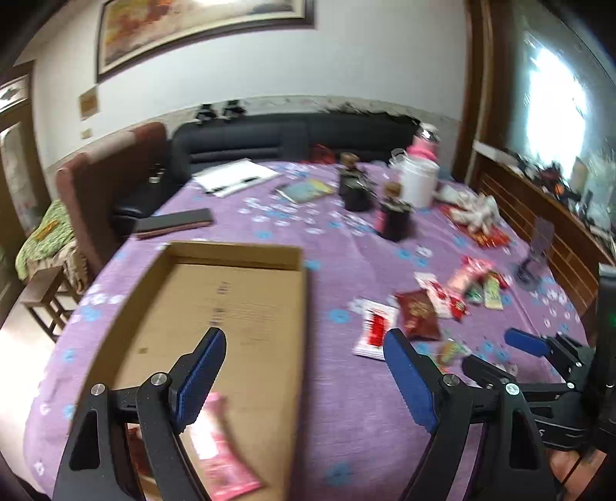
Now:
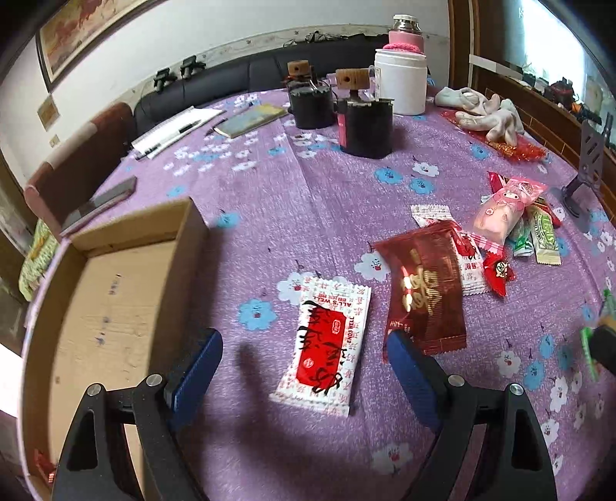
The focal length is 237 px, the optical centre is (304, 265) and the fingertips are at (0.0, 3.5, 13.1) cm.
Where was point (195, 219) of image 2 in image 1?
[303, 260]
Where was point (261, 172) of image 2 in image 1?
[329, 239]
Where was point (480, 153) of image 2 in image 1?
[460, 242]
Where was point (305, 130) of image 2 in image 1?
[349, 211]
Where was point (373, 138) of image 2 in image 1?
[396, 230]
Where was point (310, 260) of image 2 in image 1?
[363, 293]
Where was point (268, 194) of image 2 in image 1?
[336, 253]
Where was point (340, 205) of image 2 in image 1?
[377, 267]
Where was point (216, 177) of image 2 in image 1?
[297, 234]
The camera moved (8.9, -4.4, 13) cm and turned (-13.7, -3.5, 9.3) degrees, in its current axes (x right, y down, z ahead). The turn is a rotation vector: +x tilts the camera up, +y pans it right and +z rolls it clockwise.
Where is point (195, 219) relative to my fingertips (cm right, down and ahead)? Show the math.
In image 1: (303, 260)
Lens distortion: too large to triangulate
Depth by eye ≈ 16.0 cm
Right of the camera ≈ -8.1 cm
Down from the camera ≈ -3.4 cm
From the fingertips = (right, down, depth) − fingertips = (-8.1, -3.4, 16.0) − (0.0, 3.5, 13.1) = (-8.1, -6.9, 2.9) cm
Between the fingers? no
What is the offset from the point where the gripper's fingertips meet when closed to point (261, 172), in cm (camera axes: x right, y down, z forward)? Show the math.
In image 1: (329, 239)
Lens distortion: small
Corrected for the turn = (329, 239) rotated by (13.7, 3.5, -9.3) degrees = (336, 173)
Disparity in x = 336 − 261 = 75 px
Pixels from centre = 336 − 304 = 32 px
Depth = (focal length × move right − pixels from centre × move ahead) ÷ disparity = (237 × 8.9 − 32 × 13) ÷ 75 = (2109.3 − 416) ÷ 75 = 1693.3 ÷ 75 = 22.6 cm
Right of the camera ≈ -4.3 cm
Down from the camera ≈ -9.4 cm
From the fingertips = (right, down, depth) − fingertips = (-4.3, -9.4, 22.6) − (0.0, 3.5, 13.1) = (-4.3, -12.9, 9.5) cm
Between the fingers? no
